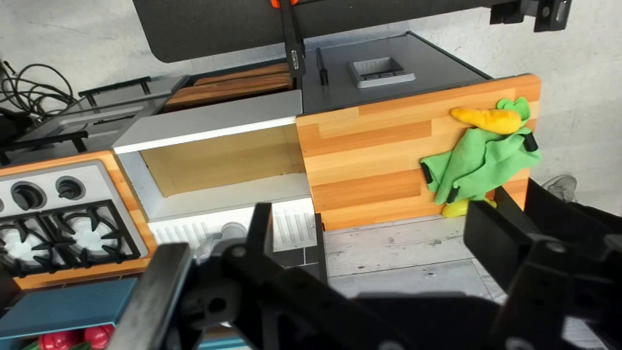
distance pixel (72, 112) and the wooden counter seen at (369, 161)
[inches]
30.5 in

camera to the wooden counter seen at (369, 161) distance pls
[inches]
24.2 in

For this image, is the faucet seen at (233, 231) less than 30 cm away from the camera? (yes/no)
No

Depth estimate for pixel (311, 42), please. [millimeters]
1054 mm

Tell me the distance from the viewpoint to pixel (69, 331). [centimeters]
63.3 cm

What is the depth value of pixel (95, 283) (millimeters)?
714 mm

